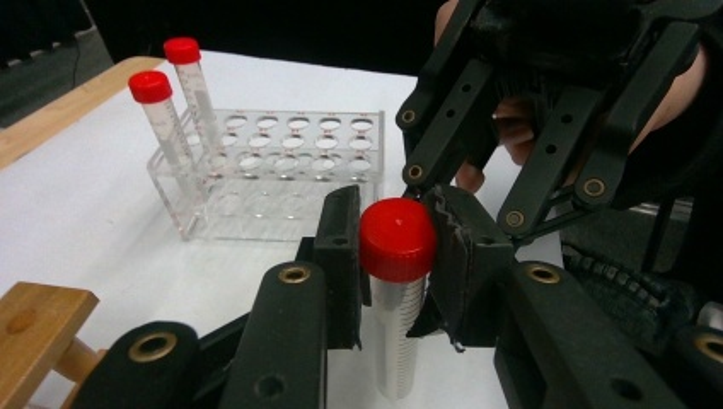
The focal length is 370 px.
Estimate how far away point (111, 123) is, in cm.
40.2
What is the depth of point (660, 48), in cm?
10.3
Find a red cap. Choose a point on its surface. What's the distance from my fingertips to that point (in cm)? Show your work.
Where the fingertips would meet: pixel (392, 229), depth ≈ 11.4 cm
Red cap: pixel (398, 241), depth ≈ 8.5 cm
Ahead = object depth − fingertip depth = 8.5 − 11.4 = -2.9 cm
Right of the fingertips ≈ -0.1 cm
Down from the fingertips ≈ 0.1 cm
Distance = √(ahead² + right² + down²) = √((-2.9)² + (-0.1)² + 0.1²) = 2.9 cm
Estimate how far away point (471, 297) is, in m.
0.074
